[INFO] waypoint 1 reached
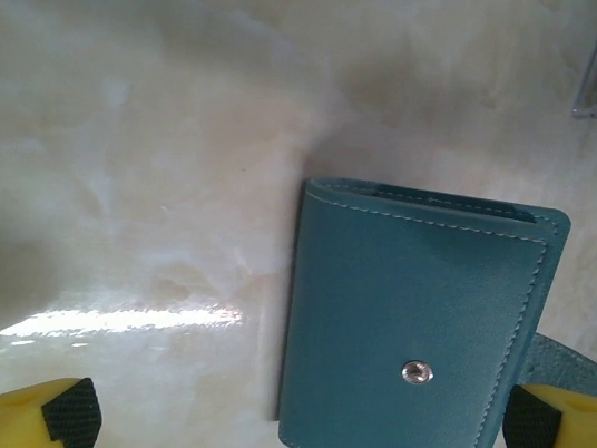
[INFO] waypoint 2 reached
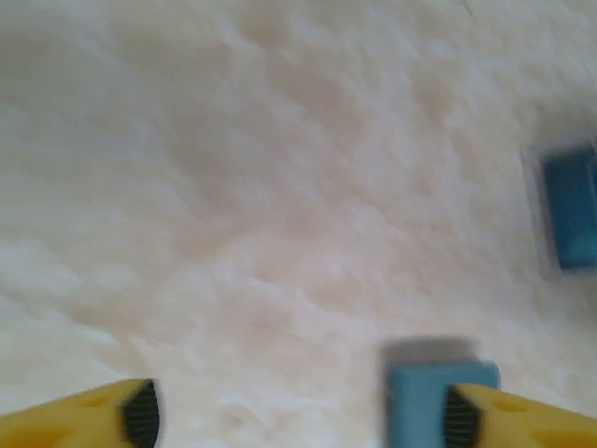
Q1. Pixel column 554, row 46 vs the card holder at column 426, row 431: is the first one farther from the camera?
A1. yep

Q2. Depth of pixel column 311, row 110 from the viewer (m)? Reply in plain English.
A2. Somewhere near 0.287 metres.

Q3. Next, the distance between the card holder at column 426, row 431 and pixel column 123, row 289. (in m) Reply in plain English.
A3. Close to 0.184 metres.

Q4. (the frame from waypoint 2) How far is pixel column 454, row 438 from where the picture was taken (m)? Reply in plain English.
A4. 0.089 metres, roughly.

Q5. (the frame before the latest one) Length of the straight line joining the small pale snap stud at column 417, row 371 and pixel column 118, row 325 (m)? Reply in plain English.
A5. Best guess: 0.090 metres.

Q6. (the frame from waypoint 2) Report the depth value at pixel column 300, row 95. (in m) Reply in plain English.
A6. The camera is 0.286 metres from pixel column 300, row 95.

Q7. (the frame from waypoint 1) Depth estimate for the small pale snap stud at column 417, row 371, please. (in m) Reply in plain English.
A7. Maybe 0.136 metres.

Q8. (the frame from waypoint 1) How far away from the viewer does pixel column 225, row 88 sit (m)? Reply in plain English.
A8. Estimated at 0.114 metres.

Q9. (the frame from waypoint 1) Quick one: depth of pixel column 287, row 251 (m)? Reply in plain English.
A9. Approximately 0.146 metres.

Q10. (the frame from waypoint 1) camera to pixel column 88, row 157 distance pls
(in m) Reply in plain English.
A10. 0.101 metres from the camera.

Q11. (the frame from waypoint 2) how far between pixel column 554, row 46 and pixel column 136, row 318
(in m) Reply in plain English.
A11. ~0.413 metres

